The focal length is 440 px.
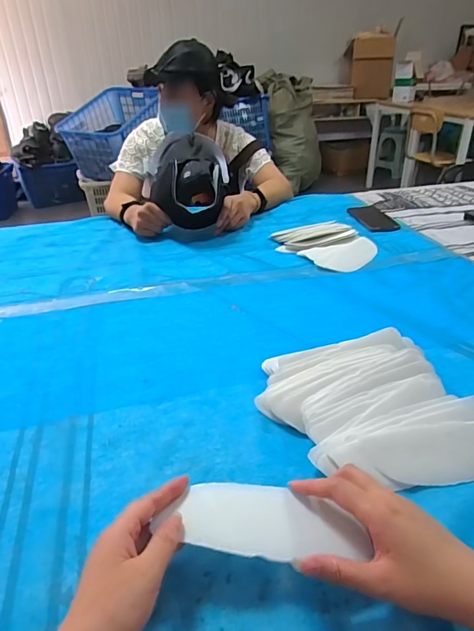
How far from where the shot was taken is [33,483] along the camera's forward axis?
17.23 inches

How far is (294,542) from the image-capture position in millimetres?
345

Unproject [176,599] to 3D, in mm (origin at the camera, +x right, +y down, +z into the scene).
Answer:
(-47, 221, 341)

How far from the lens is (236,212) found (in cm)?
100.8

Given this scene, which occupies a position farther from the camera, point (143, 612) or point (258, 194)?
point (258, 194)

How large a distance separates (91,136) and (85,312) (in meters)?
2.21

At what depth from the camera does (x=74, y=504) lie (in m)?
0.42

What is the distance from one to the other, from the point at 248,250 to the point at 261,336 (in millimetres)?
323

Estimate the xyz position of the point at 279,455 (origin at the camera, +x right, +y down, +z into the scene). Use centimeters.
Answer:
(4.4, 14.7, 46.0)

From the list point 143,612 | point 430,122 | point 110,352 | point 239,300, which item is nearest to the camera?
point 143,612

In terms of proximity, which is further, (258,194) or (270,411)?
(258,194)

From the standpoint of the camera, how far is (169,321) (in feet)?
2.27

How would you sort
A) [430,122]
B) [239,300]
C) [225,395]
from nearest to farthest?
[225,395], [239,300], [430,122]

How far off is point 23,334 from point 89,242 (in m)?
0.38

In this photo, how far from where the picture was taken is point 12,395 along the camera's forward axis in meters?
0.56

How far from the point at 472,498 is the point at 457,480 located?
0.02 meters

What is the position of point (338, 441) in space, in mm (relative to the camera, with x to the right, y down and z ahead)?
(102, 128, 444)

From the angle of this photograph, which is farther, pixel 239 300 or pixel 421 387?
pixel 239 300

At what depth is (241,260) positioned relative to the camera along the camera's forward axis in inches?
35.27

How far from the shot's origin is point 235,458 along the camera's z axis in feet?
1.50

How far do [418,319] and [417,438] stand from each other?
26.9 centimetres

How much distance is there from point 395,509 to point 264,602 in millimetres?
125

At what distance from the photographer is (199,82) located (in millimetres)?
1132
